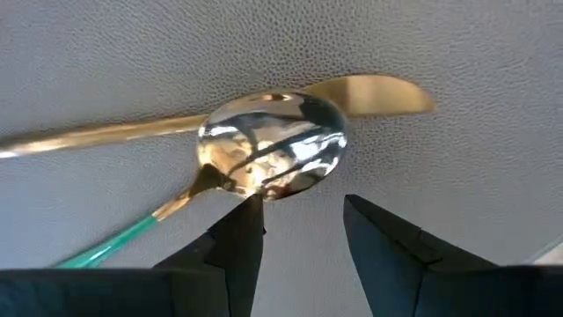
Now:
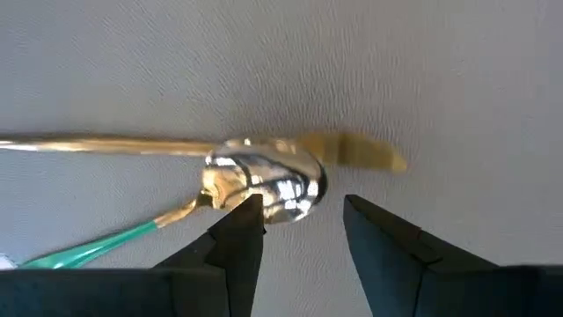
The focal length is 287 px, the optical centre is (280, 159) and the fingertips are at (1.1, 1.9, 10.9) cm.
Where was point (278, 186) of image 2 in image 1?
[292, 146]
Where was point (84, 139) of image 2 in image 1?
[75, 133]
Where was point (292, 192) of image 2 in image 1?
[312, 148]
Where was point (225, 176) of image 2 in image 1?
[224, 148]
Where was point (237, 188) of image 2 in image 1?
[240, 161]
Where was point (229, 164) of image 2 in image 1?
[227, 132]
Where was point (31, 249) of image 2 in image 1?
[45, 260]
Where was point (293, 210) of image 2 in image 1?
[314, 170]
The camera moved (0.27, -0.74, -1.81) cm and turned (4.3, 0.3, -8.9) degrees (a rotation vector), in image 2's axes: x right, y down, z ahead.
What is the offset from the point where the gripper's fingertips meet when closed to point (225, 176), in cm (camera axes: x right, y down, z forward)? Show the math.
Same point in image 1: (224, 148)
Lens distortion: small
With the camera's turn undone = (224, 148) rotated by (-4.3, -0.3, 8.9) degrees = (223, 161)
Parallax in y = 161 - 176 = -15 px
Pixels from centre = 161 - 159 = 2 px
Depth = (focal length × move down - pixels from centre × move ahead) / parallax = (287 × (-0.74) - 2 × (-1.81)) / (-15) = (-212.38 - (-3.62)) / (-15) = -208.76 / (-15) = 13.9 cm
Right of the camera = (x - centre x) × depth / focal length = (225 - 280) × 13.9 / 287 = -2.7 cm
Down from the camera = (y - centre y) × depth / focal length = (176 - 159) × 13.9 / 287 = 0.8 cm
From the fingertips = (right, down, depth) - fingertips = (-2.7, 0.8, 13.9) - (1.1, 1.9, 10.9) = (-3.8, -1.1, 3.0) cm
Between the fingers? no
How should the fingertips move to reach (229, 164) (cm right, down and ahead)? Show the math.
Same point in image 1: (227, 132)
Lens distortion: small
With the camera's turn undone = (227, 132) rotated by (-4.3, -0.3, 8.9) degrees = (229, 146)
Parallax in y = 146 - 164 = -18 px
Pixels from centre = 146 - 159 = -13 px
Depth = (focal length × move down - pixels from centre × move ahead) / parallax = (287 × (-0.74) - (-13) × (-1.81)) / (-18) = (-212.38 - 23.53) / (-18) = -235.91 / (-18) = 13.1 cm
Right of the camera = (x - centre x) × depth / focal length = (229 - 280) × 13.1 / 287 = -2.3 cm
Down from the camera = (y - centre y) × depth / focal length = (164 - 159) × 13.1 / 287 = 0.2 cm
From the fingertips = (right, down, depth) - fingertips = (-2.3, 0.2, 13.1) - (1.1, 1.9, 10.9) = (-3.4, -1.7, 2.2) cm
Between the fingers? no
